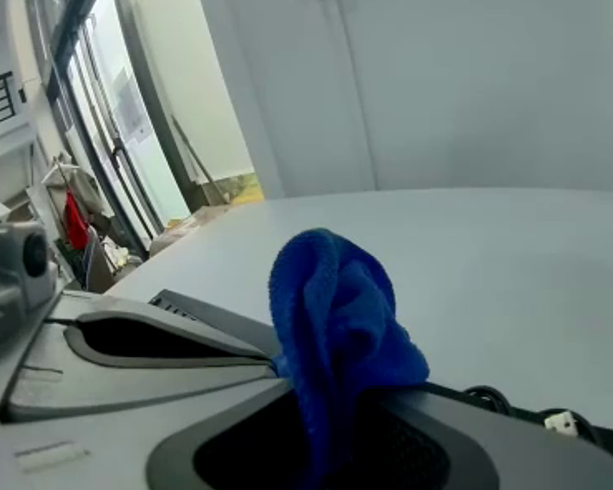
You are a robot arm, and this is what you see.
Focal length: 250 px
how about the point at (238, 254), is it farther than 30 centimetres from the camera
Yep.
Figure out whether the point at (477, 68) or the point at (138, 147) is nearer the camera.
The point at (477, 68).
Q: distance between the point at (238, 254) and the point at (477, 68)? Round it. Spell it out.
Fifty-seven centimetres.
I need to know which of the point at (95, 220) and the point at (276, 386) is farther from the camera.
The point at (95, 220).
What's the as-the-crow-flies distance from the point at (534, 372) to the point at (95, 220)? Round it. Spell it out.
Three hundred twenty-six centimetres.
